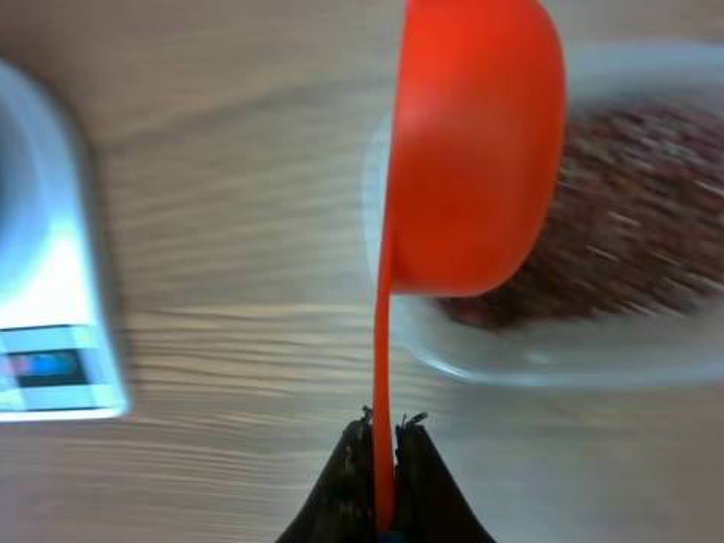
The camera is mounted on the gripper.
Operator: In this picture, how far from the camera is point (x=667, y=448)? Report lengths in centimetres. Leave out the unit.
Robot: 24.2
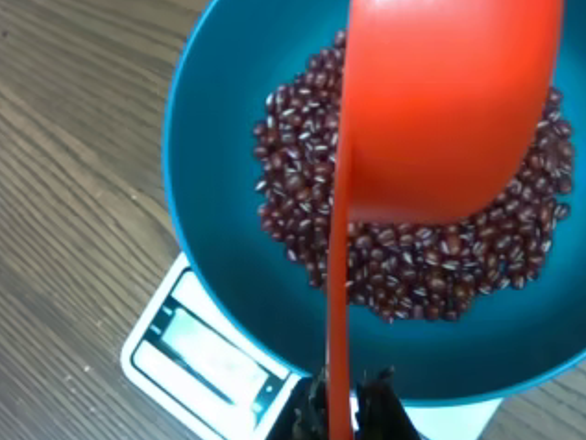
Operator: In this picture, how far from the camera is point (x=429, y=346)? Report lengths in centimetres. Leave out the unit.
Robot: 21.9
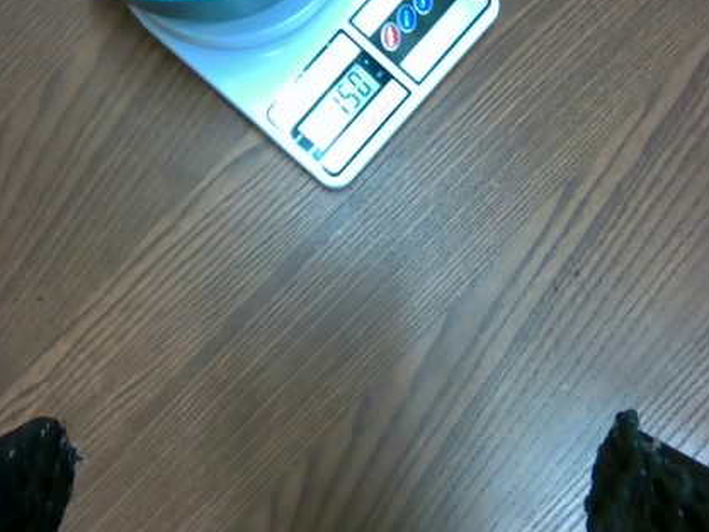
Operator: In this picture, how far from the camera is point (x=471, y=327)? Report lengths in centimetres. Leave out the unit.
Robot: 33.4
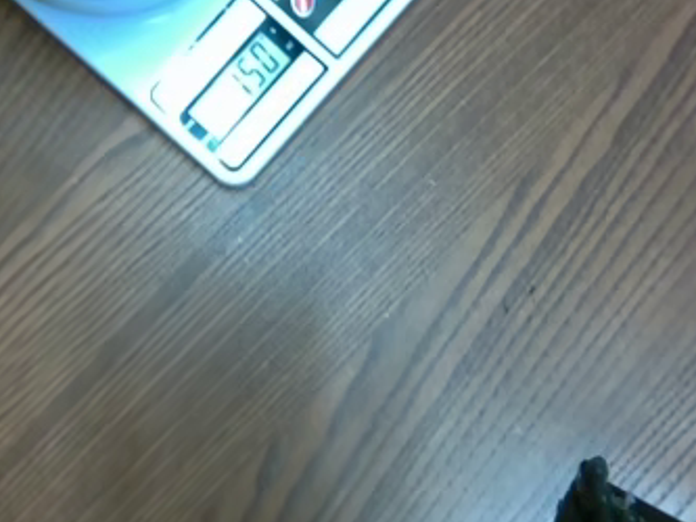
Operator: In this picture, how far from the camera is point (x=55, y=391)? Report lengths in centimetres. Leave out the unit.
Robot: 31.7
